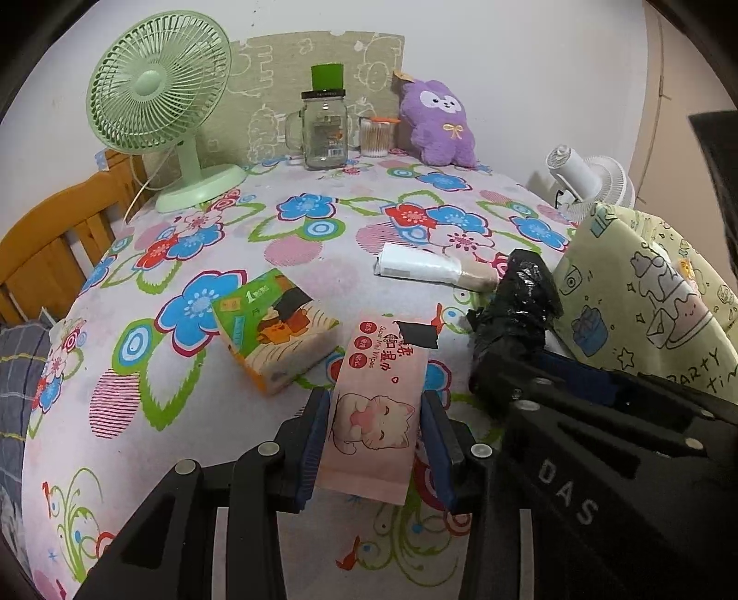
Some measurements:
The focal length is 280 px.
Looking at the black roll at (x=512, y=314) and the table at (x=327, y=279), the camera sits closer to the black roll.
The wipes pack at (x=376, y=406) appears at a camera distance of twelve centimetres.
Going straight from the tissue pack at (x=277, y=333) to the wipes pack at (x=376, y=406) covers seven centimetres.
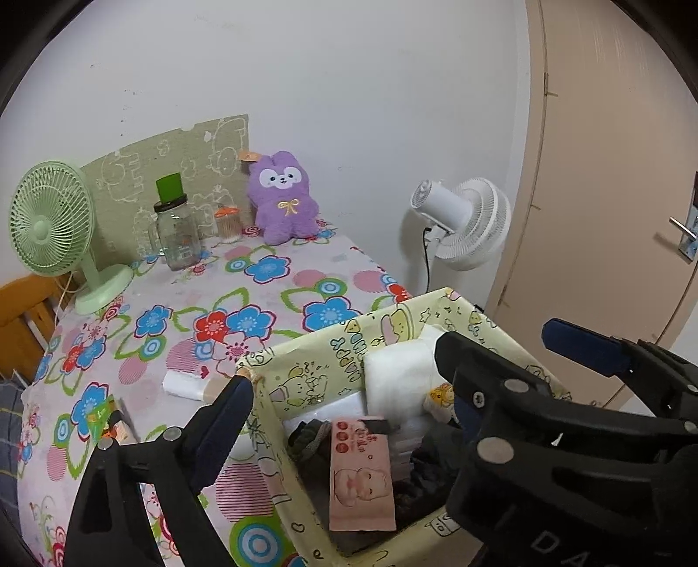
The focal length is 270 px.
Looking at the white folded cloth at (x=402, y=371) and the flowered tablecloth at (x=262, y=271), the camera sits closer to the white folded cloth.
The purple plush toy at (x=284, y=196) appears at a camera distance of fifty-one centimetres.
Going straight from the yellow cartoon-print box at (x=332, y=349) to the flowered tablecloth at (x=262, y=271) covers thirty centimetres.
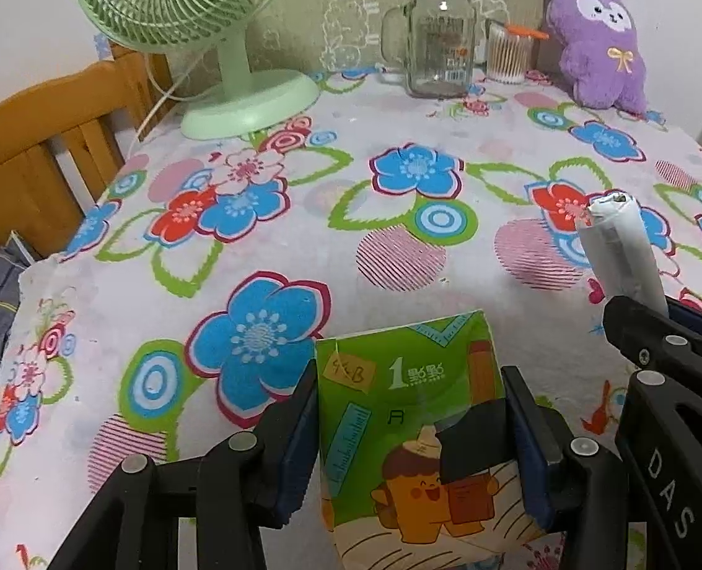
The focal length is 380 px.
Looking at the green tissue pack at (x=406, y=434) and the counter at (x=344, y=223), the camera sits closer to the green tissue pack.
The spot at pixel (x=445, y=201) appears at a camera distance of twenty-six centimetres.
Going straight from the green tissue pack at (x=406, y=434) to the spot at pixel (x=684, y=129) covers eighty-six centimetres.
